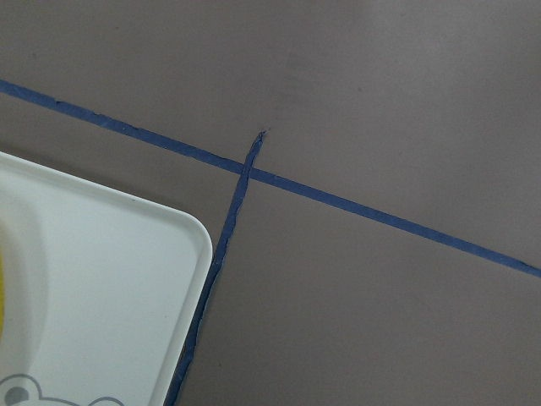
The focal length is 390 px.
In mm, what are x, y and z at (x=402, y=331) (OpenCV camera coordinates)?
(122, 116, 363)

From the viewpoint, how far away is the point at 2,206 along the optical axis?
308 mm

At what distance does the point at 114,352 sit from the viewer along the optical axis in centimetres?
31.3

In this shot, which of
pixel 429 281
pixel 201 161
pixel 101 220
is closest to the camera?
pixel 101 220

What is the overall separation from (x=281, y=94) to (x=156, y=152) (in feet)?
0.405

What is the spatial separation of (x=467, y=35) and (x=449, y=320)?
288mm

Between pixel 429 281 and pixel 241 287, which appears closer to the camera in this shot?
pixel 241 287

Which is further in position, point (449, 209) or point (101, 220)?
point (449, 209)

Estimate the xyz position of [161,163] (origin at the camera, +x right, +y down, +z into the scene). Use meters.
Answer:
(-0.093, -0.035, 0.335)

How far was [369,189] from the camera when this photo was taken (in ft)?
1.210

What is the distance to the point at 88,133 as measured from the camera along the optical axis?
0.326m

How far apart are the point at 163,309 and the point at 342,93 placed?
25.2 cm

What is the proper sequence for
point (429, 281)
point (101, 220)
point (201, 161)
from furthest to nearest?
point (429, 281) > point (201, 161) > point (101, 220)

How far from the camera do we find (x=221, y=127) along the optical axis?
0.347 metres

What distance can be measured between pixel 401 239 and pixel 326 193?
8.5 centimetres

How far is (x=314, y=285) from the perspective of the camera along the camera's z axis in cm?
35.1

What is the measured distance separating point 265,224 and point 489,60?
0.292 m

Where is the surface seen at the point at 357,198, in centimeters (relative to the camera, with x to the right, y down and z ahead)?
(8.0, -0.6, 36.6)

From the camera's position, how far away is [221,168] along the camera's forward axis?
344 millimetres

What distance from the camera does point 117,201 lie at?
321mm

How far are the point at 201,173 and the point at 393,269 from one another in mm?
197

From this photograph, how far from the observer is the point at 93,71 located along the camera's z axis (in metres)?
0.331
